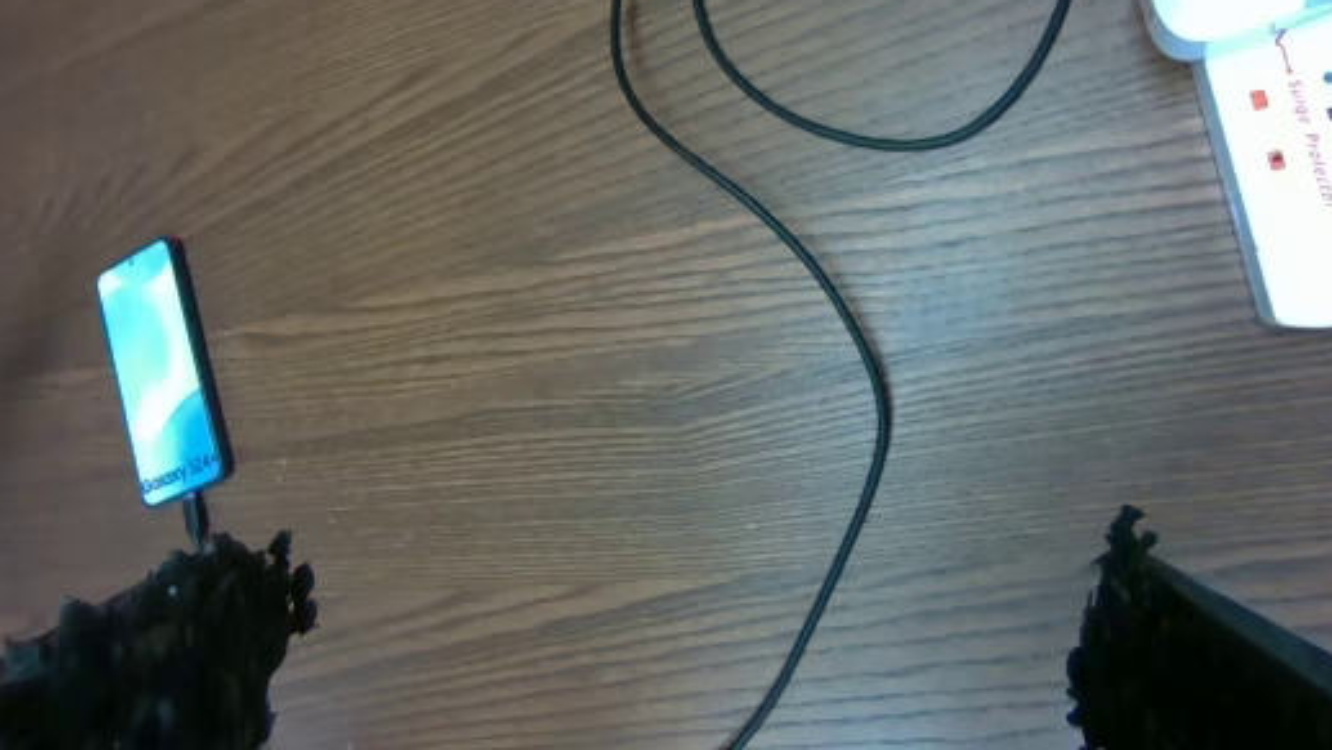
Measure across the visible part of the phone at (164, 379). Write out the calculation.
Actual size ≈ 15.7 cm
Edge pixels: (137, 251), (189, 493)
Size in pixels = √((189 − 137)² + (493 − 251)²) = 248 px
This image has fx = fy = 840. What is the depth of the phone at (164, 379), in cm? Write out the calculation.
Distance = focal length × actual size / size in pixels = 840 × 15.7 / 248 = 53.2 cm
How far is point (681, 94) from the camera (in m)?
0.41
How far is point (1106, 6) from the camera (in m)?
0.34
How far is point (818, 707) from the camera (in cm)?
36.9
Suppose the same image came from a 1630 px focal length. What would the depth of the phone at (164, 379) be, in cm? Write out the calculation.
Distance = focal length × actual size / size in pixels = 1630 × 15.7 / 248 = 103.2 cm
